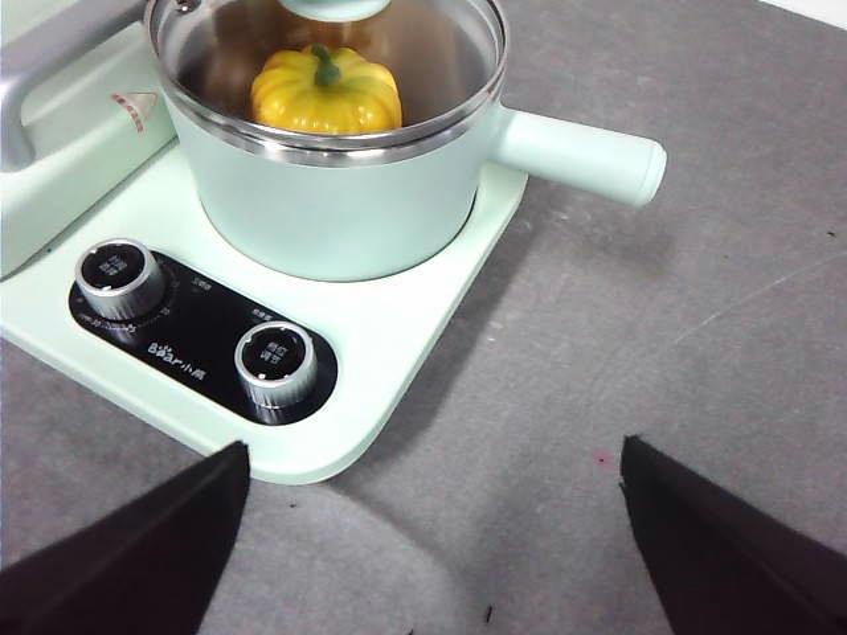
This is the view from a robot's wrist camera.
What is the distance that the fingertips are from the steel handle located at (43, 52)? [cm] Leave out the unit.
26.7
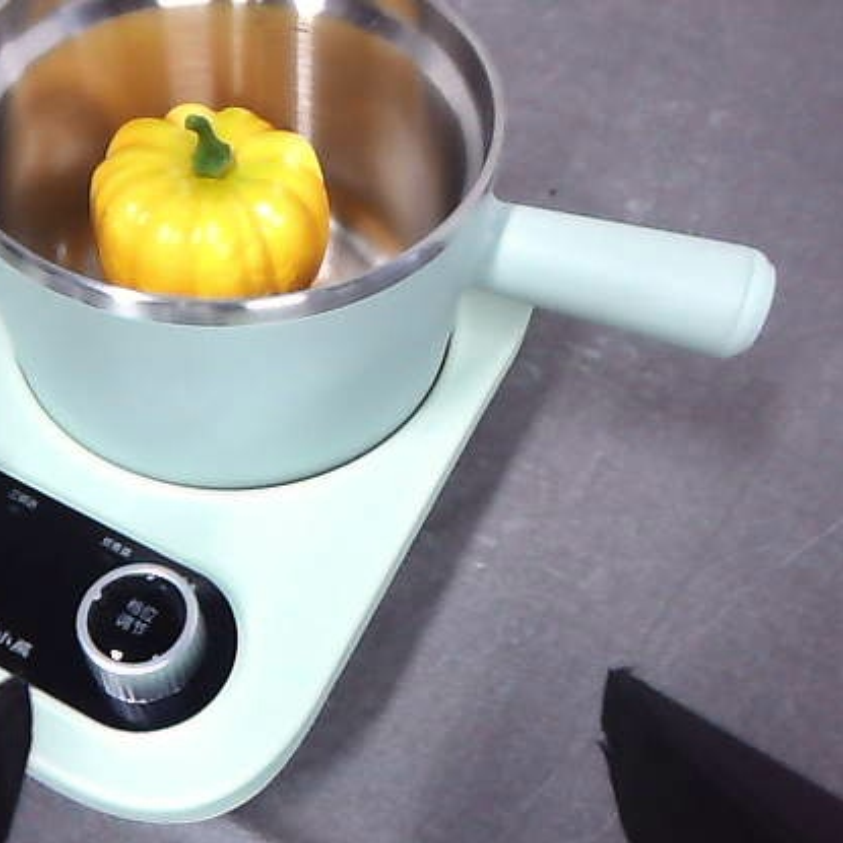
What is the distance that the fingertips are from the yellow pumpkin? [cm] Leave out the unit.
19.9
